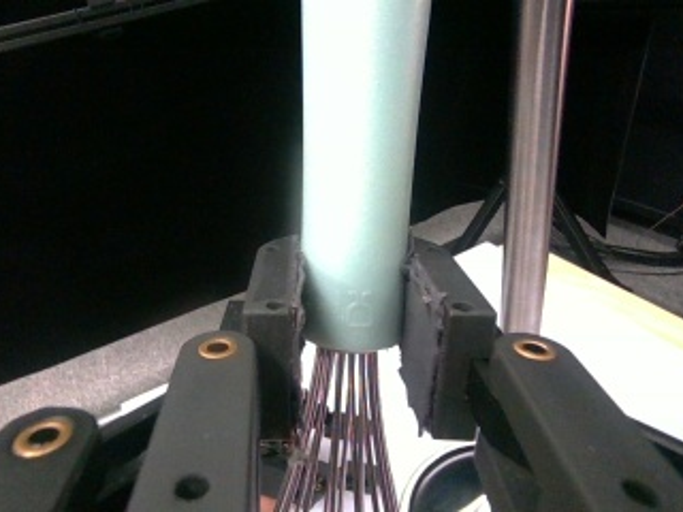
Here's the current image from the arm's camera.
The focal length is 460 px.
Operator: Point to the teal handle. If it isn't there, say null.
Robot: (363, 193)
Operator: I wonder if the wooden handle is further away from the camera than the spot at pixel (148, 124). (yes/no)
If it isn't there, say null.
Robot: null
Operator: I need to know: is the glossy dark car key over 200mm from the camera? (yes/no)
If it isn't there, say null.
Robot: null
